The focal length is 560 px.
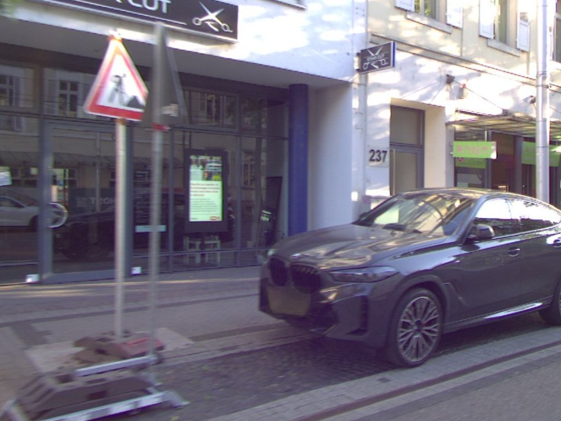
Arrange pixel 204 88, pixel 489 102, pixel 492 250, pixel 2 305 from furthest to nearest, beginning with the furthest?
pixel 489 102
pixel 204 88
pixel 2 305
pixel 492 250

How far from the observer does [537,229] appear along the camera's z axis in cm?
658

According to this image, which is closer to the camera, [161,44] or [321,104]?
[161,44]

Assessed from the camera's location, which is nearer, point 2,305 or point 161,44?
point 161,44

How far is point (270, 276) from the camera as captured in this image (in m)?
5.90

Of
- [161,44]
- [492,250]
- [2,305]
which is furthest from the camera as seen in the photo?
[2,305]

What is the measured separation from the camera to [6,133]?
15142mm

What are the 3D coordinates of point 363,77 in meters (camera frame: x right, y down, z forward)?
(1.69, -2.57, 11.09)

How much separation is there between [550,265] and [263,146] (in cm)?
787

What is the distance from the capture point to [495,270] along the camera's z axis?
19.4ft

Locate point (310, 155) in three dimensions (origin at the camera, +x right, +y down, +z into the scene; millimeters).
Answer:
(668, -1151, 12137)

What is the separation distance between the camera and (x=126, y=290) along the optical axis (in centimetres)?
862

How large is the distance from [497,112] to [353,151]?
128 inches

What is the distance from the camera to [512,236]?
6.18m

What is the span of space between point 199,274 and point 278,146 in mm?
3782

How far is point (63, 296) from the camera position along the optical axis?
8.15 meters

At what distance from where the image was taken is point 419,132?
42.7 ft

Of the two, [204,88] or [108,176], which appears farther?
[108,176]

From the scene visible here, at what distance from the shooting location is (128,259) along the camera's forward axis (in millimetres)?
9948

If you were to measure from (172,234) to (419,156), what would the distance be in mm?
5915

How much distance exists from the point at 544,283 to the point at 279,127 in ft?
23.8

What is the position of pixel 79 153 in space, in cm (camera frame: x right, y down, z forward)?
(-550, -153, 1614)

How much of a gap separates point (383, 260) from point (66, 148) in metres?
12.9
